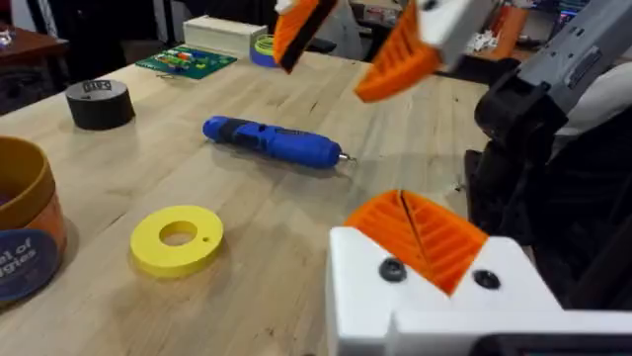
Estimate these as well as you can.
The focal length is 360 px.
Jaw opening for the blue screwdriver at column 271, row 142?
=> 4.3 centimetres
Longest visible extent of the blue screwdriver at column 271, row 142?
=> 21.7 centimetres
Camera distance of the blue screwdriver at column 271, row 142?
=> 49.9 centimetres
